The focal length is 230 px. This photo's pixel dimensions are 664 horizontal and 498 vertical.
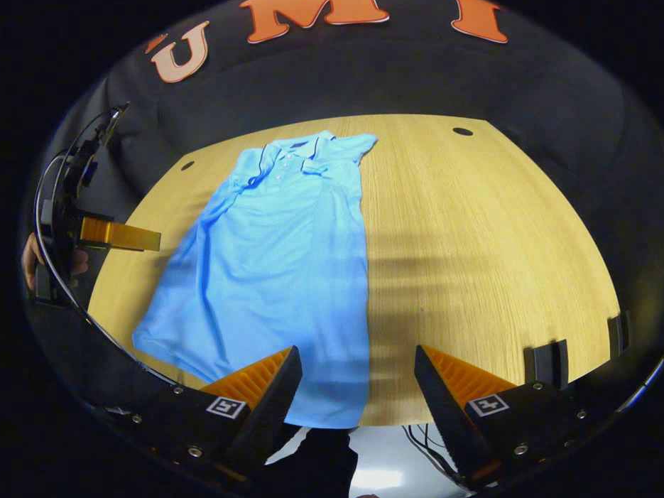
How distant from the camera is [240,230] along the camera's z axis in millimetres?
310

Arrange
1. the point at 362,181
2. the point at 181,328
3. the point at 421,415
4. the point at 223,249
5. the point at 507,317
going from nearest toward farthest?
1. the point at 421,415
2. the point at 507,317
3. the point at 181,328
4. the point at 223,249
5. the point at 362,181

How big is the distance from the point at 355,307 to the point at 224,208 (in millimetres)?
286

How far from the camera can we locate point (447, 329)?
0.583 ft

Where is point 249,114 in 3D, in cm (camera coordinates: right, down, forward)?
(-27.1, -47.9, 56.1)

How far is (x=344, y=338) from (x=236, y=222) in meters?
0.25

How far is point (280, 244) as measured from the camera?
0.28 meters

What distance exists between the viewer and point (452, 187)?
0.969 ft

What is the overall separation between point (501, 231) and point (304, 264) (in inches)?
9.82

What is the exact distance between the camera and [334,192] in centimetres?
31.2

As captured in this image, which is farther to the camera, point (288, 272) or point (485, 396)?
point (288, 272)

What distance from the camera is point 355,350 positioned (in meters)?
0.18

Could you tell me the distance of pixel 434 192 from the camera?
0.29 m

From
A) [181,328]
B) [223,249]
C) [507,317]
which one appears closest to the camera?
[507,317]

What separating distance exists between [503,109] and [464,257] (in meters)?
0.59

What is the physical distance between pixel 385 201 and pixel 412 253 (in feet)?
0.33

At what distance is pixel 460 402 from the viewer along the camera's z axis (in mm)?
64

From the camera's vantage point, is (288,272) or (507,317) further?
(288,272)

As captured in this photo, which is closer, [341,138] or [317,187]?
[317,187]

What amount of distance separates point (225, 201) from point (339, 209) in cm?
21.0

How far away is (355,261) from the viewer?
24.0cm

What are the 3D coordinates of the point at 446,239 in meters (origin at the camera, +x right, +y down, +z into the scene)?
(0.132, -0.014, 0.240)

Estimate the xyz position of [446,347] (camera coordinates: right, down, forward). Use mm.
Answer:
(101, 100, 168)
